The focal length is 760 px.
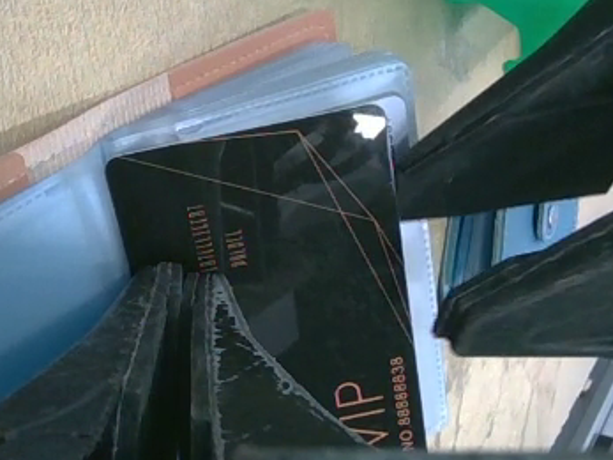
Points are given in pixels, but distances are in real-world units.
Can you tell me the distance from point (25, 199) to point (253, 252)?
4.6 centimetres

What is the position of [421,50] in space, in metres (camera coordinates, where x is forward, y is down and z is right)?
(0.261, -0.062, 0.039)

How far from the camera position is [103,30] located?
0.464ft

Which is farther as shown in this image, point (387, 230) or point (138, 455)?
point (387, 230)

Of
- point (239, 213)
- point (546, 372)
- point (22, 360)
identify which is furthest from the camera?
point (546, 372)

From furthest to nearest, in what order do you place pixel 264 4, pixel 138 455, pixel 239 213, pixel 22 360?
pixel 264 4, pixel 239 213, pixel 22 360, pixel 138 455

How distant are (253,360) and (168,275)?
0.143 ft

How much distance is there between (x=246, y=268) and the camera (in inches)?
5.85

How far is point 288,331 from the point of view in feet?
0.514

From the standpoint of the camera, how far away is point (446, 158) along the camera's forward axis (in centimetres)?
15.0

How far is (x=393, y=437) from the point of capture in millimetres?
162

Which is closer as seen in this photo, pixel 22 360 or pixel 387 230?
pixel 22 360

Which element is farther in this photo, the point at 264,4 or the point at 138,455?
the point at 264,4

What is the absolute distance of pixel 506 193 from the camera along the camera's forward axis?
161 mm

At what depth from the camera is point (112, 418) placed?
3.05 inches

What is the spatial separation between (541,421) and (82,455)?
410mm

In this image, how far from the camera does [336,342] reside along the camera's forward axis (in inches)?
6.21

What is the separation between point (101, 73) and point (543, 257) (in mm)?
87

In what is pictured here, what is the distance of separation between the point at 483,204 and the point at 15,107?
9.5 centimetres

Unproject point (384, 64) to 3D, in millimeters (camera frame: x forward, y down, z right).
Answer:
(154, -34, 15)

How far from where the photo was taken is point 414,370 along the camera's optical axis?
0.522ft

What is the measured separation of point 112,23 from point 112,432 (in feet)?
0.308

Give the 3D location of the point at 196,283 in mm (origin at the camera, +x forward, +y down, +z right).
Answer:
(133, 9, -19)
